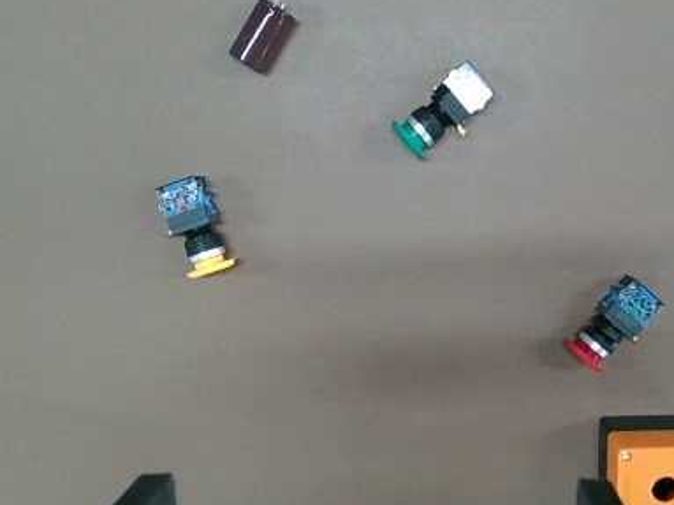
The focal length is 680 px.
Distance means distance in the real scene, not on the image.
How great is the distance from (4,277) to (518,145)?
448 millimetres

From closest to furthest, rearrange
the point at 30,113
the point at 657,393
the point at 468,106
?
the point at 468,106 < the point at 657,393 < the point at 30,113

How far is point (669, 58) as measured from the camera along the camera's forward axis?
0.507 m

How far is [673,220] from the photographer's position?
527 millimetres

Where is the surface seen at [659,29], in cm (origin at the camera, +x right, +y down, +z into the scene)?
(25.2, -17.6, 50.4)

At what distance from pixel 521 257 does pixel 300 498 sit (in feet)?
0.956

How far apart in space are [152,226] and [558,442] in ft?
1.290

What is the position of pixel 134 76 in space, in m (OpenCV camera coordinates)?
(-0.161, -0.142, 0.572)

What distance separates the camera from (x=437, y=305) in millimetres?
569

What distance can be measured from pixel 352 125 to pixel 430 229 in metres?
0.105

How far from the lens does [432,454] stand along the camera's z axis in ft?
1.946

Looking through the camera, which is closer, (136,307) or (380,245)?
(380,245)

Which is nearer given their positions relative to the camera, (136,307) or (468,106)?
(468,106)

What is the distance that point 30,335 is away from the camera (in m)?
0.626

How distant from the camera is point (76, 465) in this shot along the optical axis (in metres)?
0.642

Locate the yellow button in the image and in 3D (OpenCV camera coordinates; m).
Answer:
(196, 224), at (-0.109, -0.022, 0.556)

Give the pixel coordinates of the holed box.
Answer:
[660,474]

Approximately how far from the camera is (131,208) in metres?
0.593

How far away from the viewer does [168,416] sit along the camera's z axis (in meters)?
0.621
